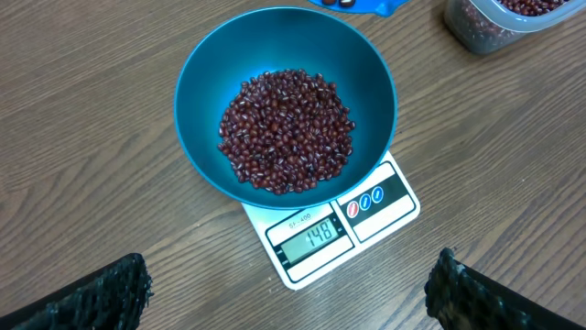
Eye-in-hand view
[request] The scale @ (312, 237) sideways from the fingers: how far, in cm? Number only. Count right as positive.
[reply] 1.8
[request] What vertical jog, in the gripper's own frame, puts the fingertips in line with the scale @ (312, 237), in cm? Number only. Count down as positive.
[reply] 11.2
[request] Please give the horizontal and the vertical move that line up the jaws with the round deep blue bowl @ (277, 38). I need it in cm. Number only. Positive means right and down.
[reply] (-1.4, -5.8)
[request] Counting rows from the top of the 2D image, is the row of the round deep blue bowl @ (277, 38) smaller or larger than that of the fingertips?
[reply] smaller
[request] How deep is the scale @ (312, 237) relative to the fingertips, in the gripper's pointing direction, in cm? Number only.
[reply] 15.1
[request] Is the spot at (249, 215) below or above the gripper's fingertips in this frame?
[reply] above
